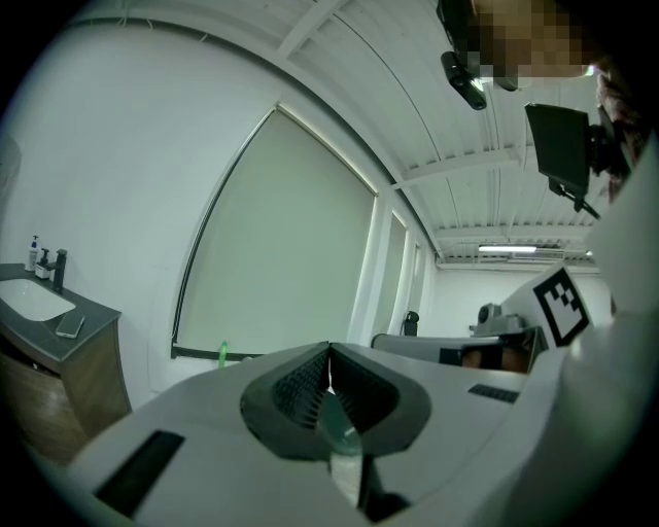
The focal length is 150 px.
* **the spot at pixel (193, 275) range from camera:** 0.77 m.
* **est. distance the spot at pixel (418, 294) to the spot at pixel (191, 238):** 3.61 m.
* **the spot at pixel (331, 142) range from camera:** 1.40 m.
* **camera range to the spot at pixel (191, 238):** 0.63 m.
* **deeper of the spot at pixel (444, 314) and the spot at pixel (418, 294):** The spot at pixel (444, 314).
